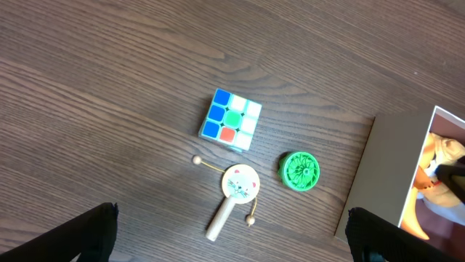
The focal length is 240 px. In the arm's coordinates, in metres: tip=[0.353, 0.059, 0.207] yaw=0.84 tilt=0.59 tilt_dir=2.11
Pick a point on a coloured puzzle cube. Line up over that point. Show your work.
Coloured puzzle cube: pixel (231, 119)
Spot straight below the gripper: (199, 175)
Error right in the picture ~ 0.029 m
Error up in the picture ~ 0.065 m
Picture right, in the arm's axes = (cos(yaw), sin(yaw)) = (cos(0.84), sin(0.84)) = (0.667, 0.745)
Picture up, in the arm's axes = (-sin(yaw), cos(yaw)) = (-0.745, 0.667)
Move = error right * picture right + error up * picture up = 0.029 * (0.667, 0.745) + 0.065 * (-0.745, 0.667) = (-0.029, 0.065) m
Goal = tip + move = (0.353, 0.059) + (-0.029, 0.065) = (0.324, 0.124) m
Distance to move = sqrt((-0.029)**2 + 0.065**2) = 0.071 m
Already lined up (within 0.02 m)? 0.071 >= 0.02, so no
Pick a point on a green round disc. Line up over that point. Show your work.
Green round disc: pixel (299, 167)
Spot straight below the gripper: (199, 175)
Error right in the picture ~ 0.128 m
Error up in the picture ~ 0.011 m
Picture right, in the arm's axes = (cos(yaw), sin(yaw)) = (cos(0.84), sin(0.84)) = (0.667, 0.745)
Picture up, in the arm's axes = (-sin(yaw), cos(yaw)) = (-0.745, 0.667)
Move = error right * picture right + error up * picture up = 0.128 * (0.667, 0.745) + 0.011 * (-0.745, 0.667) = (0.077, 0.103) m
Goal = tip + move = (0.353, 0.059) + (0.077, 0.103) = (0.430, 0.162) m
Distance to move = sqrt(0.077**2 + 0.103**2) = 0.129 m
Already lined up (within 0.02 m)? 0.129 >= 0.02, so no
